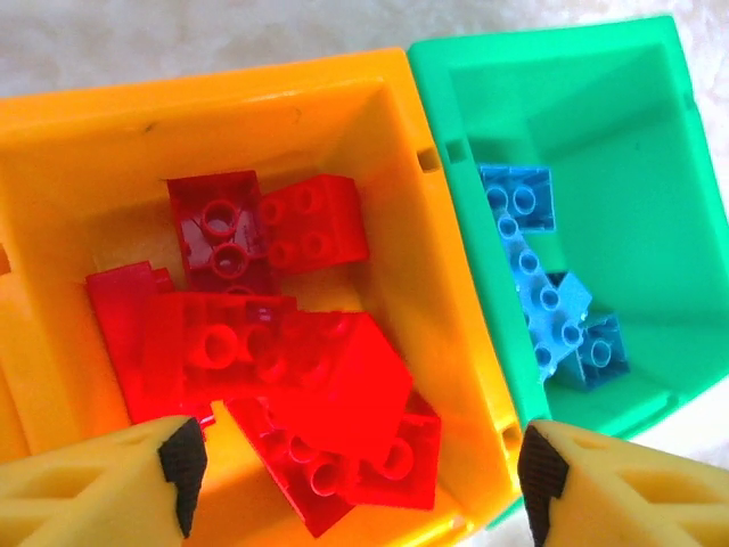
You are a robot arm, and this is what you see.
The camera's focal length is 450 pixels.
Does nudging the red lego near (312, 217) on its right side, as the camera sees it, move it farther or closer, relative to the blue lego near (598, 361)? farther
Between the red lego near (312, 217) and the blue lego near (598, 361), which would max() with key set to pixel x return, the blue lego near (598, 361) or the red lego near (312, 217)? the blue lego
